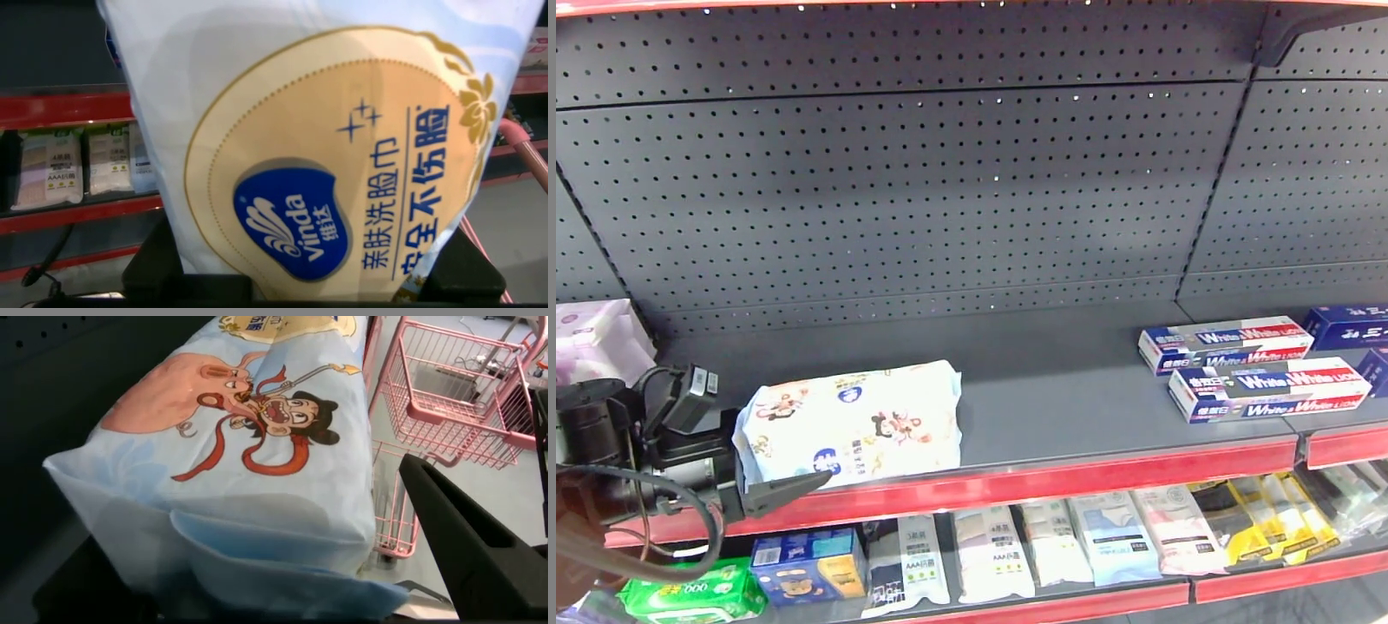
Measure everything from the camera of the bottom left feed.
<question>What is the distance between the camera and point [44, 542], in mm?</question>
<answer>Roughly 162 mm from the viewpoint.</answer>
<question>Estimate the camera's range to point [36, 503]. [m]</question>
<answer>About 0.176 m.</answer>
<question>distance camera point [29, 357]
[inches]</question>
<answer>Approximately 10.1 in.</answer>
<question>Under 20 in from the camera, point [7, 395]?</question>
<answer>Yes</answer>
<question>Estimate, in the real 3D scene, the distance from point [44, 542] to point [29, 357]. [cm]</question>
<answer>I'd say 19.8 cm.</answer>
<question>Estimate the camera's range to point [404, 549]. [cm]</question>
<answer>It's 117.8 cm away.</answer>
